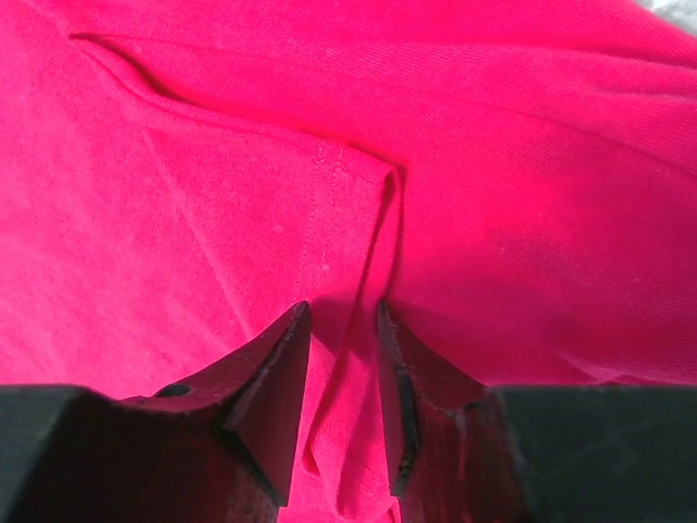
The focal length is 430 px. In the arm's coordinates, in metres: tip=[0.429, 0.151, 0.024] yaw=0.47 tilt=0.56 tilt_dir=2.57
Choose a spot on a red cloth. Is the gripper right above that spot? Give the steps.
Red cloth: pixel (219, 162)
Where the gripper would land: (341, 312)
Gap right in the picture ≈ -0.042 m
Gap up in the picture ≈ 0.049 m
Picture right, in the arm's axes = (cos(yaw), sin(yaw)) = (cos(0.47), sin(0.47)) = (0.892, 0.453)
Picture up, in the arm's axes = (-sin(yaw), cos(yaw)) = (-0.453, 0.892)
Move = gap right · picture right + gap up · picture up = -0.042 · (0.892, 0.453) + 0.049 · (-0.453, 0.892) = (-0.060, 0.025) m
Target = tip + move = (0.429, 0.151) + (-0.060, 0.025) = (0.369, 0.176) m
Length of the move = √((-0.060)² + 0.025²) = 0.065 m
Lined up (within 0.02 m)? 0.065 ≥ 0.02, so no
